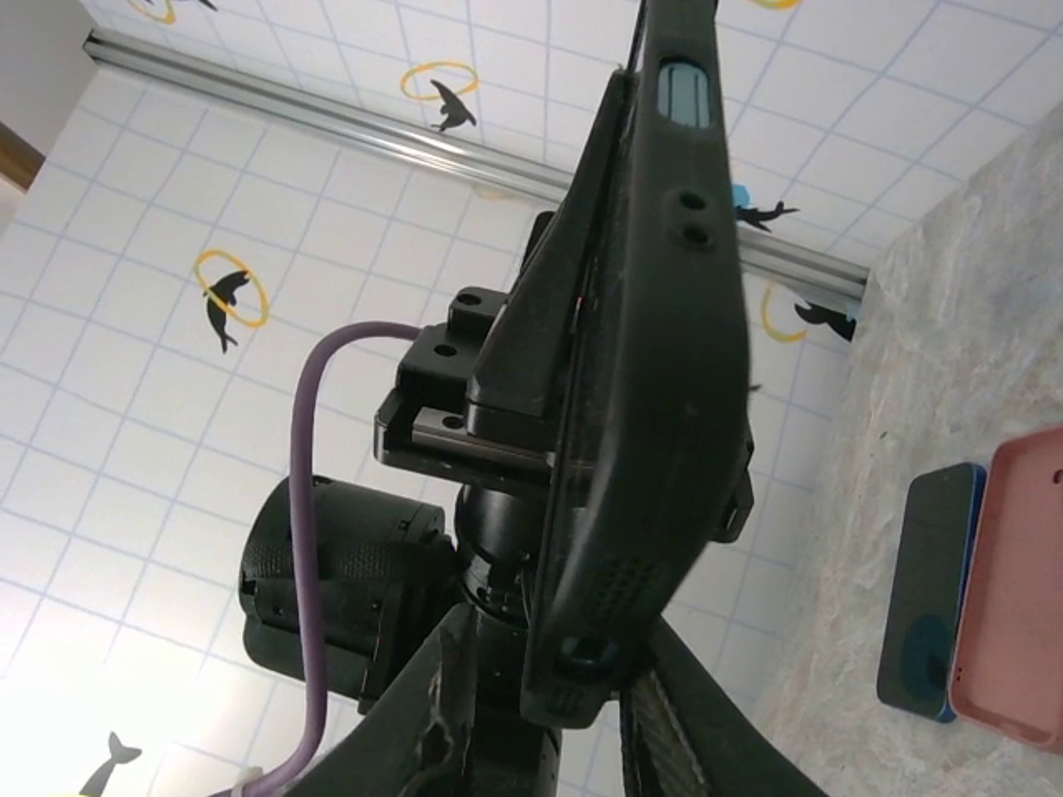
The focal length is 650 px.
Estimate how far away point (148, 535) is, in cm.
68.3
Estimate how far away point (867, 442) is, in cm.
54.9
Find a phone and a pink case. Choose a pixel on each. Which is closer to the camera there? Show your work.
Phone: at (939, 527), depth ≈ 39.0 cm
Pink case: at (1005, 684), depth ≈ 30.8 cm
Comparison: 30.8 < 39.0
Closer to the camera: pink case
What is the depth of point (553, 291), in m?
0.151
